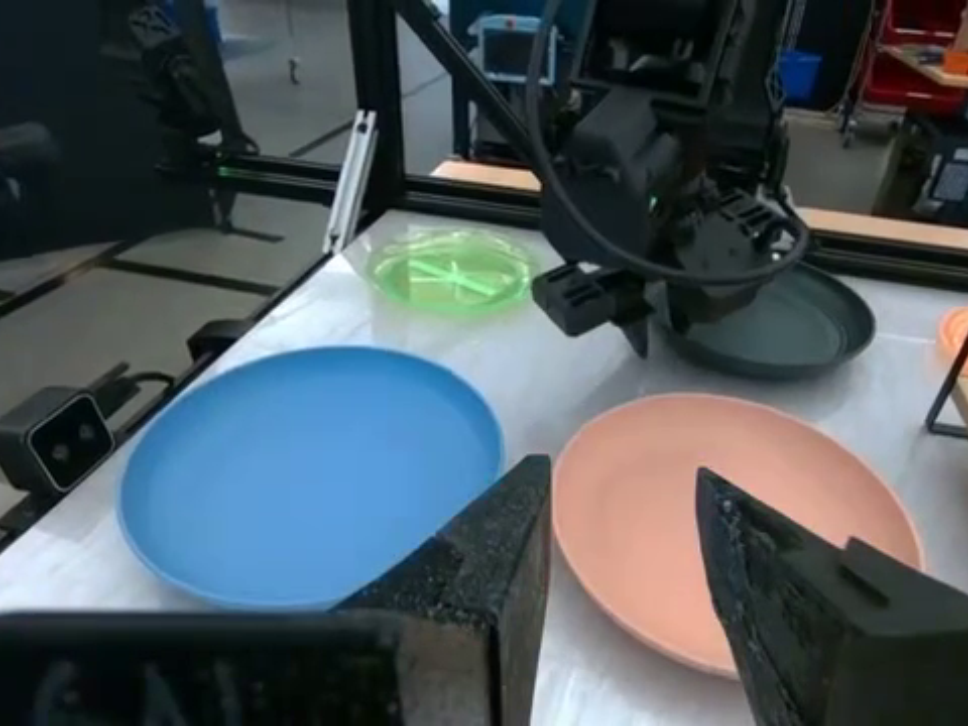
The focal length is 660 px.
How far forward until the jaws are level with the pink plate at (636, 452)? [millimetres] ~250 mm.
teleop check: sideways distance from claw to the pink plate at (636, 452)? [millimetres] Right: 40 mm.
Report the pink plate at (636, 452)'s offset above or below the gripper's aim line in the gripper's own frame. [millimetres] Down: 129 mm.
